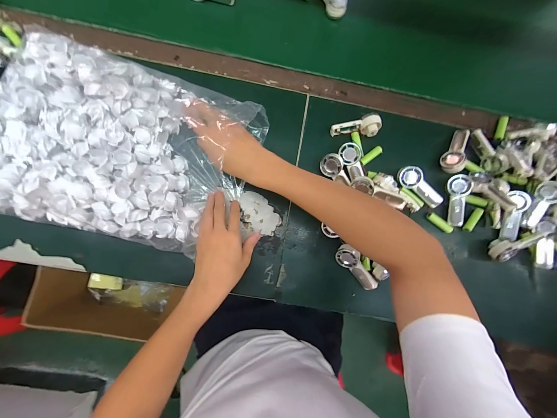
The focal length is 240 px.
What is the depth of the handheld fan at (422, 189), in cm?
45.2
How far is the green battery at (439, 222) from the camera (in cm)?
46.2
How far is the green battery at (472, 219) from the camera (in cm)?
47.0
